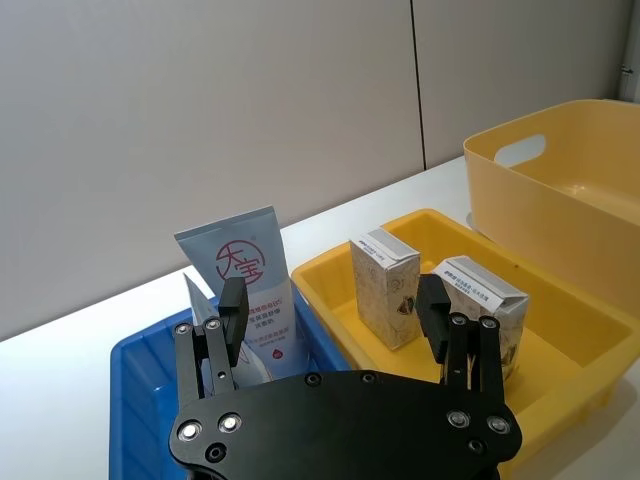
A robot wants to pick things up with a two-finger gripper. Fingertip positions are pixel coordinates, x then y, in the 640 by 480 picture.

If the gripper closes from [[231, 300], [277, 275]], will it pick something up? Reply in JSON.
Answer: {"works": false, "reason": "misses"}

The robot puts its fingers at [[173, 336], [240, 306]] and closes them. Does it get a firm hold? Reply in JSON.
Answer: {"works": true}

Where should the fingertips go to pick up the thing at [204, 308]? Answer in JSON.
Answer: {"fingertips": [[185, 326], [227, 312]]}

